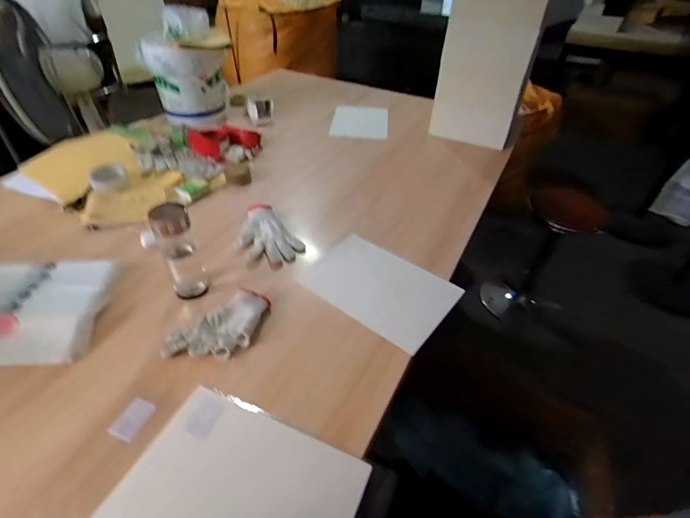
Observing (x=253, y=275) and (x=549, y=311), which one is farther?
(x=549, y=311)

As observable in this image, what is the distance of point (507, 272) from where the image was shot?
5.815 feet

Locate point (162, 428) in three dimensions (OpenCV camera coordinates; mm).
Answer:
(-264, 246, 565)

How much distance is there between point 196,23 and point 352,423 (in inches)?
49.16

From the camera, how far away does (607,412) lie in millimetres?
1549

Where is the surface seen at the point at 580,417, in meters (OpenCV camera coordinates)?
(0.557, 0.375, 0.921)

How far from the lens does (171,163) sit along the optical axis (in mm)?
1099

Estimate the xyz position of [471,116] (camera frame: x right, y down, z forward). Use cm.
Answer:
(44.9, -50.3, 137.9)

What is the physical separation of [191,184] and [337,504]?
81.3cm

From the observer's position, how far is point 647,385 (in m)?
1.534

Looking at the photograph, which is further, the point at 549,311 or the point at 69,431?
the point at 549,311

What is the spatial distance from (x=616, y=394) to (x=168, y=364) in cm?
167.9

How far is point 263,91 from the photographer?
1858 millimetres

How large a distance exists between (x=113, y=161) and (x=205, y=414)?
2.525 ft

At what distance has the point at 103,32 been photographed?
2.091 meters

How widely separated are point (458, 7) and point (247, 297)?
97.3cm

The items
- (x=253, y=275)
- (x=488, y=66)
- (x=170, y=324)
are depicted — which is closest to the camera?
(x=170, y=324)

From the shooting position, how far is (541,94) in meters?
1.834

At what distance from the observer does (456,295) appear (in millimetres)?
807

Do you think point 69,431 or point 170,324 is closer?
point 69,431

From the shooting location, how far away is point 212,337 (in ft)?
2.223

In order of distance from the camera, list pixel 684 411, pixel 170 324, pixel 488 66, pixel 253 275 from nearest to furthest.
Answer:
1. pixel 170 324
2. pixel 253 275
3. pixel 488 66
4. pixel 684 411

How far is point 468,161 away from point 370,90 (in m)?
0.614
